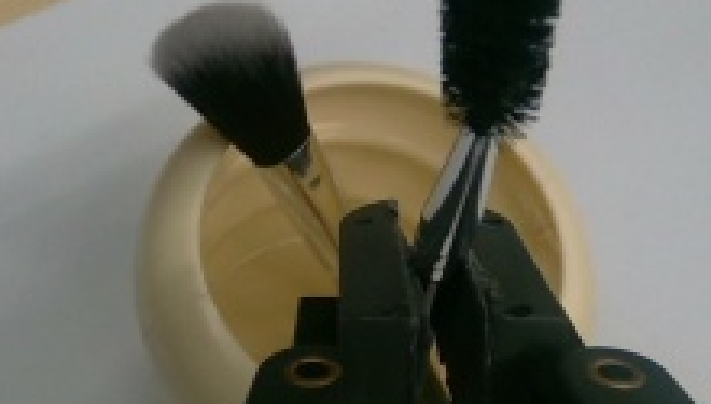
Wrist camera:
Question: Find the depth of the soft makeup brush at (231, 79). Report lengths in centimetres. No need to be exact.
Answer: 13 cm.

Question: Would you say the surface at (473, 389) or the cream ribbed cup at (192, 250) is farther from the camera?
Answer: The cream ribbed cup at (192, 250).

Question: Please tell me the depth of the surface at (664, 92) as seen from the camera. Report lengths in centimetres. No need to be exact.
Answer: 32 cm.

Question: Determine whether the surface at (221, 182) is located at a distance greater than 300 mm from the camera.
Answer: No.

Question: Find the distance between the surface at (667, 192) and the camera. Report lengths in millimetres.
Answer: 290 mm.

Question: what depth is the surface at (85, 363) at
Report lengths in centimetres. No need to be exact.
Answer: 22 cm.

